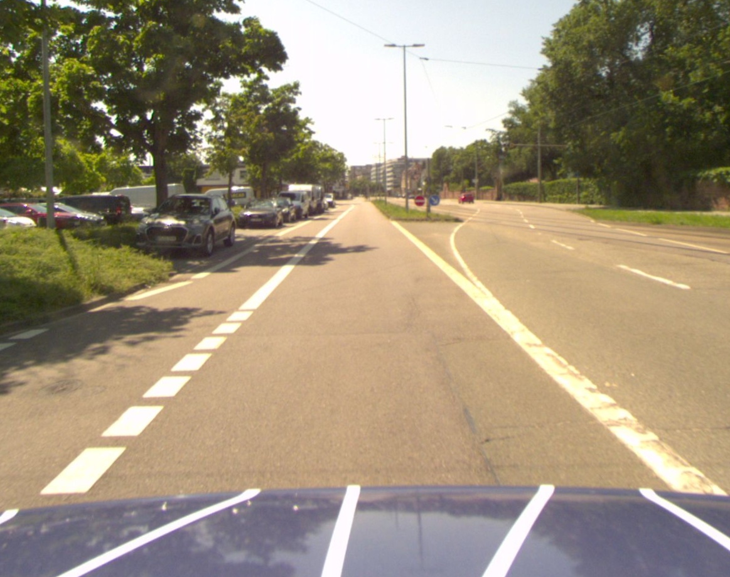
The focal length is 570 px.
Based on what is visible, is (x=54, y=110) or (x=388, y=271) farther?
(x=54, y=110)

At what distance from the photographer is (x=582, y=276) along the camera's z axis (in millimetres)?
10745

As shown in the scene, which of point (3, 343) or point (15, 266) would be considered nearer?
point (3, 343)

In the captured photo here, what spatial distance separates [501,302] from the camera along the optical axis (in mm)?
8536

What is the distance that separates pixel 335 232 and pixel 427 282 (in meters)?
13.8

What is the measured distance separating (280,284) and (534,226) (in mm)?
16389

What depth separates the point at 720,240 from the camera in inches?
665

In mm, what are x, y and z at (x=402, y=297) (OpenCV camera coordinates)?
(558, 117, 9060)

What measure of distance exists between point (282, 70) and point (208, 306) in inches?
419

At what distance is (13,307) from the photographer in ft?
25.8

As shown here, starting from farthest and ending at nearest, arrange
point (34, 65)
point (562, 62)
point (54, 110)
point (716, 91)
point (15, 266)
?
point (562, 62) > point (716, 91) > point (34, 65) > point (54, 110) > point (15, 266)

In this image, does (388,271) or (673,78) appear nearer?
(388,271)

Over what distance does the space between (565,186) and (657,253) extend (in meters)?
45.4

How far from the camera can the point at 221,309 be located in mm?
8762

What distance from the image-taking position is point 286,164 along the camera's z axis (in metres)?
47.5

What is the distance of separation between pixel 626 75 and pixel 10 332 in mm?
44355

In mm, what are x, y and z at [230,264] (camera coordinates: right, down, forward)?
(-3491, -674, 14756)

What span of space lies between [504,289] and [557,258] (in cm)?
438

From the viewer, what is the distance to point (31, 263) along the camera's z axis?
10172 millimetres

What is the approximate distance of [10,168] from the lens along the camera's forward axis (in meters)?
44.7

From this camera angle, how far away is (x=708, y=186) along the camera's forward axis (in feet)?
110

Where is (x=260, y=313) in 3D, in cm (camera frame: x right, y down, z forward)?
(-154, 33, 844)

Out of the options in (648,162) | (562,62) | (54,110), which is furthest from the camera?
(562,62)
